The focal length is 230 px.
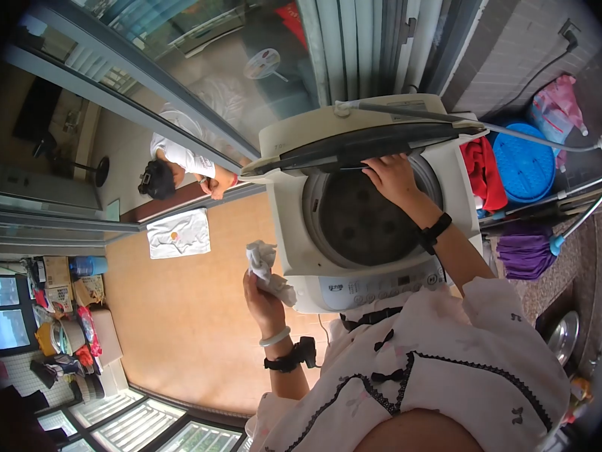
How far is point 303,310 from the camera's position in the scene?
55.4 cm

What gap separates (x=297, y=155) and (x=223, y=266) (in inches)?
49.96

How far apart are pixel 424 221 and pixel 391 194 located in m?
0.08

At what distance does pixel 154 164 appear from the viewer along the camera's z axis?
2.902 feet

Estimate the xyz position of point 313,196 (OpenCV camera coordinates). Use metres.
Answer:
(0.034, -0.083, 0.640)

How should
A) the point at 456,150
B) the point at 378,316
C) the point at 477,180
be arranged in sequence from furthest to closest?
the point at 477,180 > the point at 456,150 > the point at 378,316

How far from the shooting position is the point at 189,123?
0.82 m

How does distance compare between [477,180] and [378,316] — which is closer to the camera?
[378,316]

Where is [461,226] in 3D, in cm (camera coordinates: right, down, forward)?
(40.9, 0.3, 48.9)

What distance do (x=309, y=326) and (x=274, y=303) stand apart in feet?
3.47

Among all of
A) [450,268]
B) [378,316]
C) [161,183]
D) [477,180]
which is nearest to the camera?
[450,268]

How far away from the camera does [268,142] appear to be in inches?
22.55

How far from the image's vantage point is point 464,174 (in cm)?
46.6

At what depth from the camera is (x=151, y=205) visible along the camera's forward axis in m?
1.58

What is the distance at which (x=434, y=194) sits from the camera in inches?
22.29

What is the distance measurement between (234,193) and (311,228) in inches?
37.45

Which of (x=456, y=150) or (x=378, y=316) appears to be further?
(x=456, y=150)

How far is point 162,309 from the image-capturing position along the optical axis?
1.48m

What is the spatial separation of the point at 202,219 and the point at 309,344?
4.270ft

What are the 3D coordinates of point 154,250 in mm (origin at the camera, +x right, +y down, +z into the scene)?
(-1163, 196, 1566)

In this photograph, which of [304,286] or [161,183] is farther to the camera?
[161,183]

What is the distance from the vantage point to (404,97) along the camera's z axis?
1.574 feet

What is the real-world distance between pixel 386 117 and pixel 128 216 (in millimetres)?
2089
